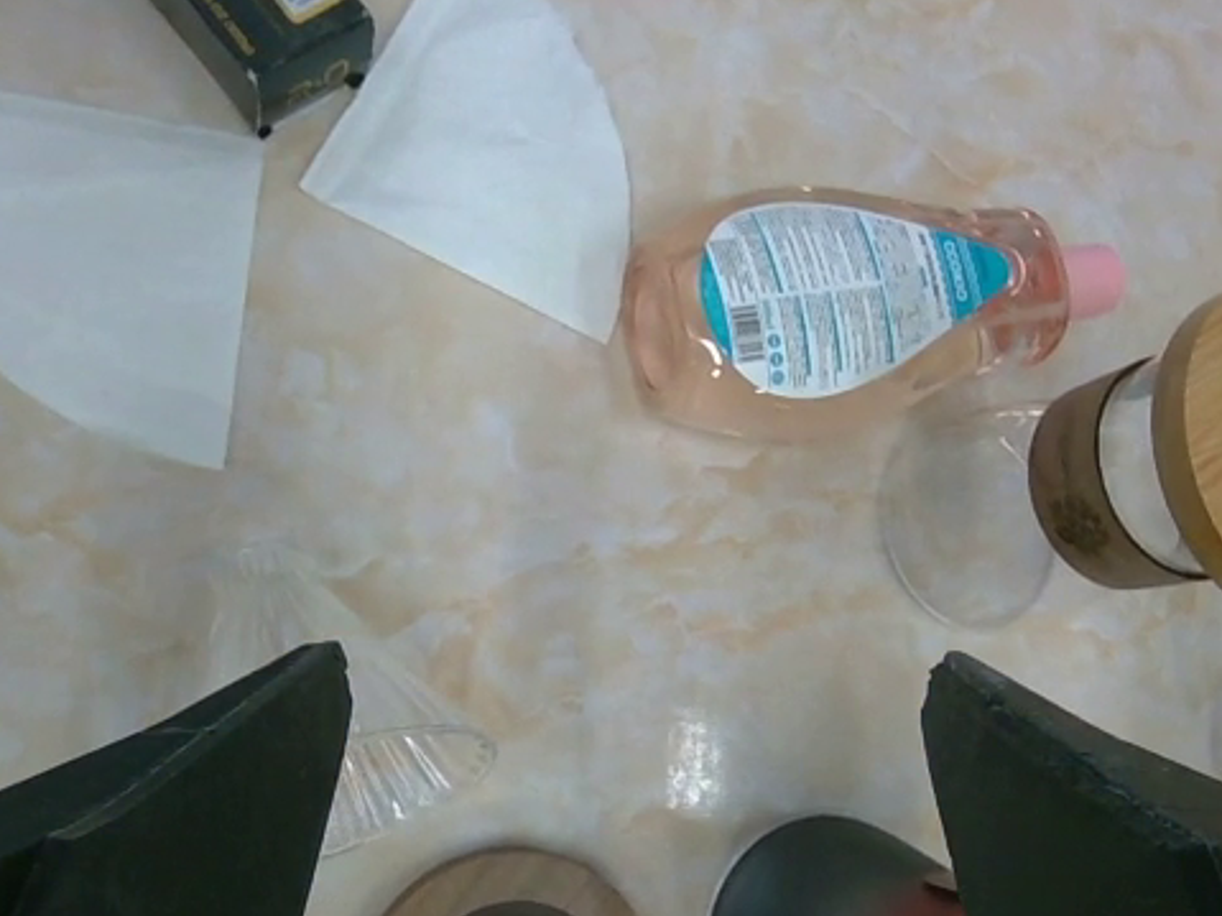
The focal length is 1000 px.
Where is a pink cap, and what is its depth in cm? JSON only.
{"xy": [1095, 269], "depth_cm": 39.3}
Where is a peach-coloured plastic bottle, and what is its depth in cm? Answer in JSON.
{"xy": [799, 312], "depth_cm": 33.4}
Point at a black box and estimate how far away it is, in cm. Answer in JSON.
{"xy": [261, 6], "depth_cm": 30.3}
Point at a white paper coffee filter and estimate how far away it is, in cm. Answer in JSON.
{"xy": [475, 146], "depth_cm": 35.6}
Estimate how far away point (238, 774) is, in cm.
11.1
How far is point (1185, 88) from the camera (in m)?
0.484
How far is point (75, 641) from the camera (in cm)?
29.7
